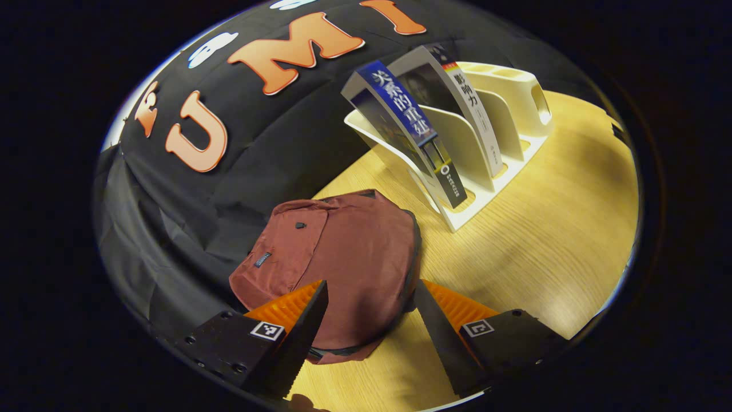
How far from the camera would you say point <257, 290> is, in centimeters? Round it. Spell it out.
twenty-eight centimetres

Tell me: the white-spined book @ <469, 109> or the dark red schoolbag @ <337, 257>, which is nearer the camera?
the white-spined book

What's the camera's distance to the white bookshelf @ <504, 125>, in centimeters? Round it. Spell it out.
twenty centimetres

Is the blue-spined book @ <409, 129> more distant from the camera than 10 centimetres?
yes

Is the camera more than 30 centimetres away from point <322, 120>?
yes

